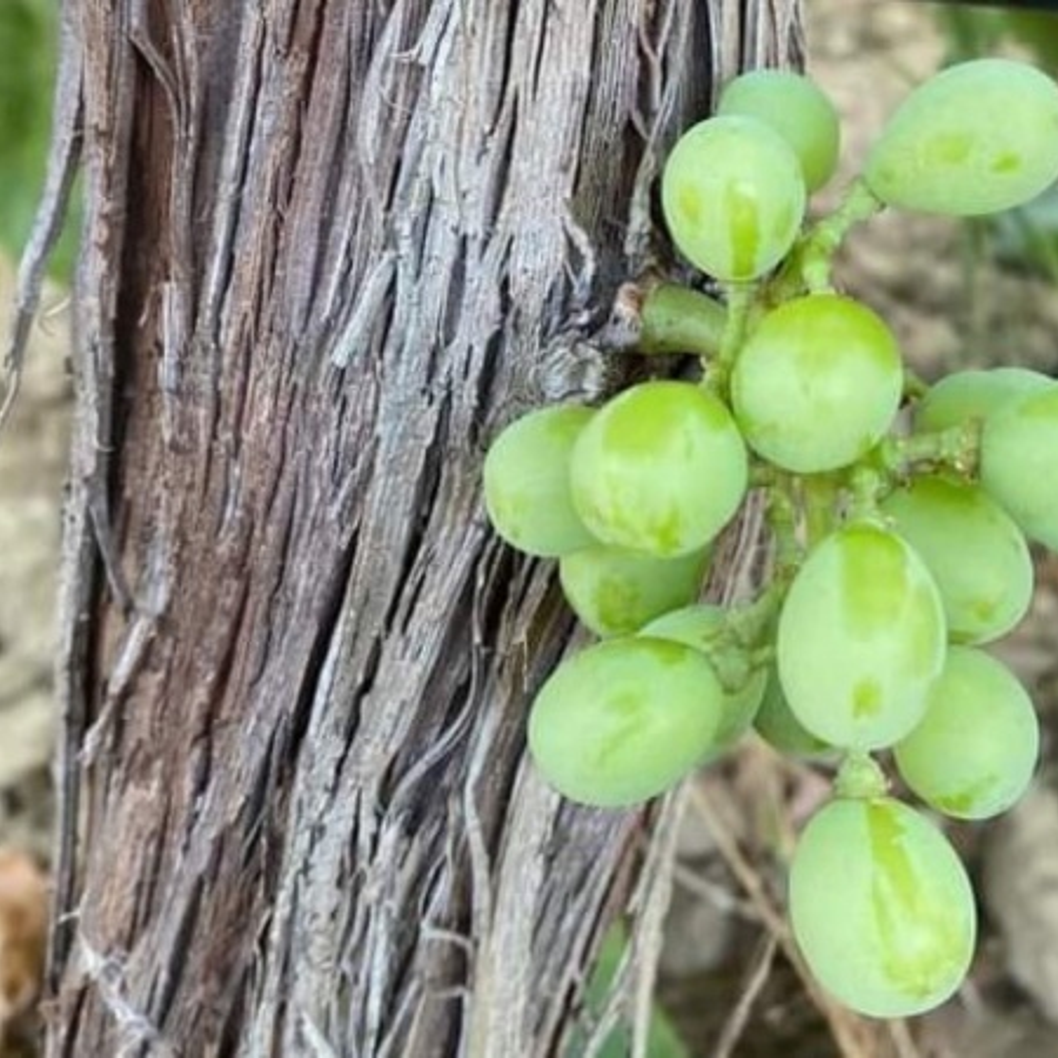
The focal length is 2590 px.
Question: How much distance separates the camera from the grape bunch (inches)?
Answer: about 11.0in

